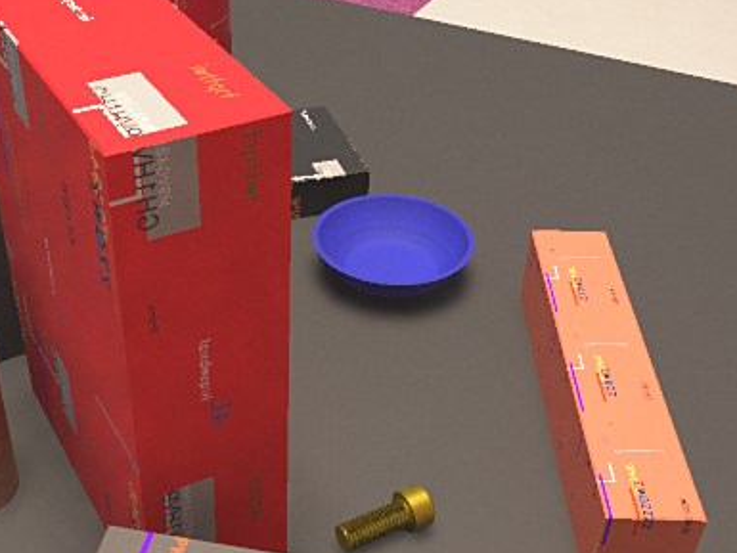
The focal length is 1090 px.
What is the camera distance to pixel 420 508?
453 millimetres

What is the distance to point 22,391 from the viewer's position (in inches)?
20.43

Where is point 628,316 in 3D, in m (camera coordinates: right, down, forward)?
(0.121, 0.019, 0.520)

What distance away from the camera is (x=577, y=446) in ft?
1.53

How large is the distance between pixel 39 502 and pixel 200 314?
0.570ft

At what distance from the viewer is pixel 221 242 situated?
330mm

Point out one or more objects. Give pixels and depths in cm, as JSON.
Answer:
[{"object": "box", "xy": [140, 240], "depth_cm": 31.4}, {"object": "bowl", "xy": [393, 243], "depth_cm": 63.0}, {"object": "bolt", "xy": [389, 519], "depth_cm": 45.1}]

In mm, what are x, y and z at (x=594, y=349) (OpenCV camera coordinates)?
(101, 33, 499)

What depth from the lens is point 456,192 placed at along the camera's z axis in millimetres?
687

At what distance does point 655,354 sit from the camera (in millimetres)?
569

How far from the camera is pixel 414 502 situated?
1.486 feet

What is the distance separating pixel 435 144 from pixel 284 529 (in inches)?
14.57

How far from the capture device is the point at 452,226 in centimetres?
61.8
